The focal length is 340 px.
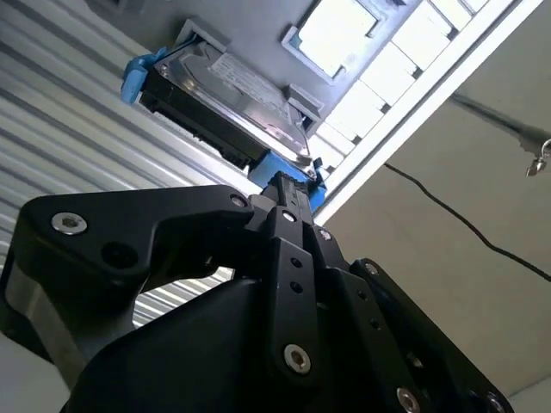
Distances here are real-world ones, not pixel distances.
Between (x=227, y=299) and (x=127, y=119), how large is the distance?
291mm

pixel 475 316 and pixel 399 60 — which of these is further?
pixel 475 316

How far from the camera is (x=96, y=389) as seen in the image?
51mm

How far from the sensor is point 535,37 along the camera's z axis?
3.387 feet

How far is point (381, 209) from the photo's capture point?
4.455 feet

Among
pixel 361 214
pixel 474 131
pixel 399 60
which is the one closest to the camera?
pixel 399 60

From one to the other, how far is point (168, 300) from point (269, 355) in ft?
1.414

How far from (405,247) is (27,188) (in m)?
1.398

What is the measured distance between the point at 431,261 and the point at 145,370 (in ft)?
5.393

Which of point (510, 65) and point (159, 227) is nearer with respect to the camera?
point (159, 227)

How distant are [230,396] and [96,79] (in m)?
0.319

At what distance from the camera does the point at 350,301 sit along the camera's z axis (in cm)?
8.9

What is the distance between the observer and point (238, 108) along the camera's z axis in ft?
0.576

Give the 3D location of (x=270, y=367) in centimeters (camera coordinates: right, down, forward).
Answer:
(-0.1, 3.0, 6.2)

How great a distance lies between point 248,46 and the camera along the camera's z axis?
0.282 metres

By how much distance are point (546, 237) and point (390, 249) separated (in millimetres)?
649

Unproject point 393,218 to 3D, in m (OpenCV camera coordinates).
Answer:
(0.483, 0.059, 1.382)

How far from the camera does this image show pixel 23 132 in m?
0.326

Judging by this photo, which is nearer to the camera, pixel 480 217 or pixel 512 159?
pixel 512 159

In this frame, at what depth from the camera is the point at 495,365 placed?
6.651ft

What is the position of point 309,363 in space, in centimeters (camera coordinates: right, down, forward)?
(0.7, 3.1, 6.5)

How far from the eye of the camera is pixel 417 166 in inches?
49.12

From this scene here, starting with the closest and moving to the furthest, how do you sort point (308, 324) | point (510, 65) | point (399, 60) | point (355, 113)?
point (308, 324) → point (399, 60) → point (355, 113) → point (510, 65)
